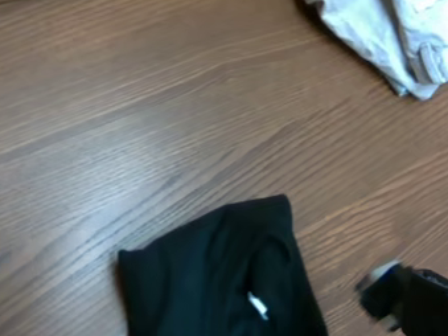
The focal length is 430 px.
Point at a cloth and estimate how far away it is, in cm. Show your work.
Location: (221, 304)
Opposite edges: (127, 315), (309, 282)
Size in the image = √((309 − 127)² + (315 − 282)²) = 185 px
True size ≈ 20.2 cm
Distance = focal length × true size / size in the image = 430 × 20.2 / 185 = 47.0 cm
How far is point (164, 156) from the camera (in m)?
0.483
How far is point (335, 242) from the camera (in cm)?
50.9
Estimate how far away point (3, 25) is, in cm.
47.6
